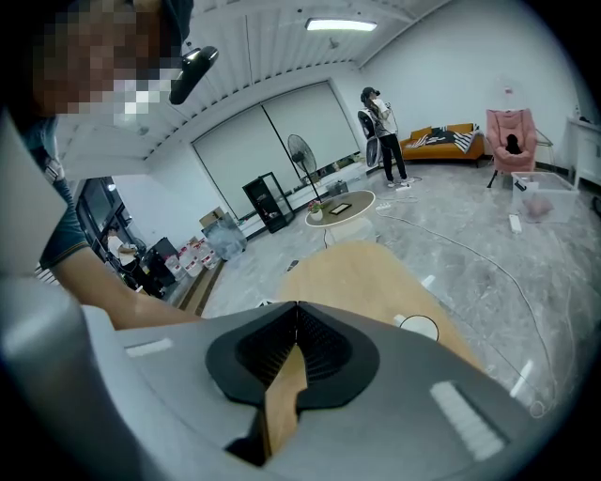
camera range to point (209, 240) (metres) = 2.55
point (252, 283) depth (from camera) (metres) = 1.68
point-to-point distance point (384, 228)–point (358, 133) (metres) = 2.90
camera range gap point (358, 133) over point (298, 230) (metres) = 0.50
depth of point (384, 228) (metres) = 1.32
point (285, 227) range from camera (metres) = 2.72
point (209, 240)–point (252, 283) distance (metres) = 1.57
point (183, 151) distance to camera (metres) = 2.28
